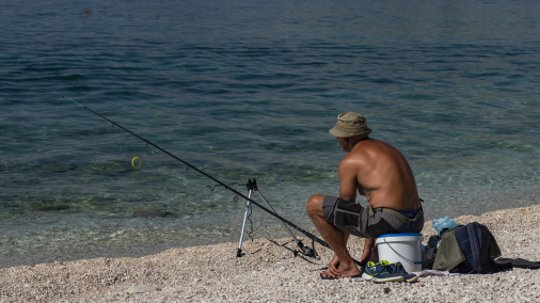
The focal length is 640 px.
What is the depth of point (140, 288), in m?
7.371
